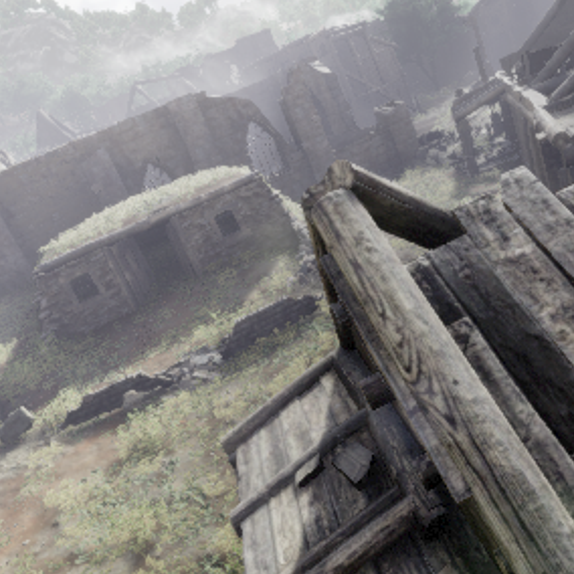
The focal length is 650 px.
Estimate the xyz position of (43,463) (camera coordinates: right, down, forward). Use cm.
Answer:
(-625, 462, 1717)

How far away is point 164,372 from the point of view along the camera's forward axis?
1861 centimetres

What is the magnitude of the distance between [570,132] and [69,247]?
16715 millimetres

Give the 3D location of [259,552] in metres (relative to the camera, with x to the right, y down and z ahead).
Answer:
(-0.30, 3.12, 7.49)

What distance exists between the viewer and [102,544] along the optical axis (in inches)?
537

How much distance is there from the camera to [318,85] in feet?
136

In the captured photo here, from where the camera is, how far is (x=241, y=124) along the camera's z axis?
105 feet

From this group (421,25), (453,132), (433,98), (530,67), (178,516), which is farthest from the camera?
(421,25)

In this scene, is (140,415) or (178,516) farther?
(140,415)

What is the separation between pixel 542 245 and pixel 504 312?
0.68 meters

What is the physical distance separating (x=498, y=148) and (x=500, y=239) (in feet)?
88.5

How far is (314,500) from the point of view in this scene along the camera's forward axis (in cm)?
765

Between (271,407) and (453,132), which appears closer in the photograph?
(271,407)

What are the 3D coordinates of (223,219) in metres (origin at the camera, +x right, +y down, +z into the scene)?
(-2.93, -3.18, 31.49)

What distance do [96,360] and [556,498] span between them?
19428 millimetres

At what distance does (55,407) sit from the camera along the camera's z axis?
19.1m

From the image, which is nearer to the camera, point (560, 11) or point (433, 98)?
point (560, 11)

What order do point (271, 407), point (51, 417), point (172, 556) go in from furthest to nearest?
point (51, 417), point (172, 556), point (271, 407)

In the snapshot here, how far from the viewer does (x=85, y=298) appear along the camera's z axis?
2441 cm

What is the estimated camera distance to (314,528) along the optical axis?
7172mm

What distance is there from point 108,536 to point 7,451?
6156 millimetres

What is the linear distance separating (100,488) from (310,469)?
354 inches

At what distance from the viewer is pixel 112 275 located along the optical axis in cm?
2339
